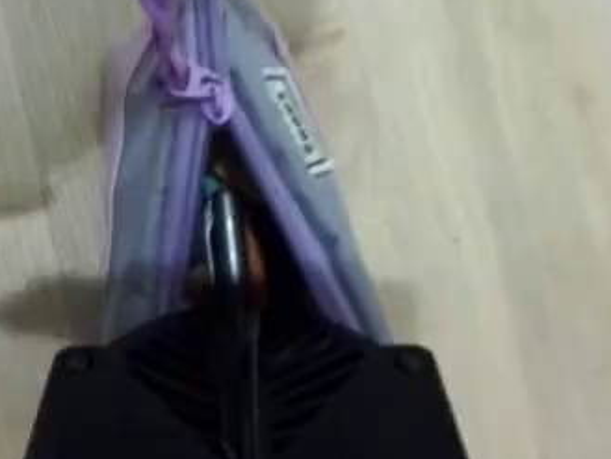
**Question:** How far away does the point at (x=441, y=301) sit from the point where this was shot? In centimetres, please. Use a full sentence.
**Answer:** From the lens, the point at (x=441, y=301) is about 29.7 cm away.

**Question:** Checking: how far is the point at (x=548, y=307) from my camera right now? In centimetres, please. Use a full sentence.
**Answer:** Relative to the camera, the point at (x=548, y=307) sits at a depth of 30.8 cm.

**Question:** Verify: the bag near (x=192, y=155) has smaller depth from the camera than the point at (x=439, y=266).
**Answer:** yes

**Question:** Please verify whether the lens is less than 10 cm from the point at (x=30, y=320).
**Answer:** no

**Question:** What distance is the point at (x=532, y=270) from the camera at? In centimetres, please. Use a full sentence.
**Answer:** In this image, the depth of the point at (x=532, y=270) is roughly 30.8 cm.

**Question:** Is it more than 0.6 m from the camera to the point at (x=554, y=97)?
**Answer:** no

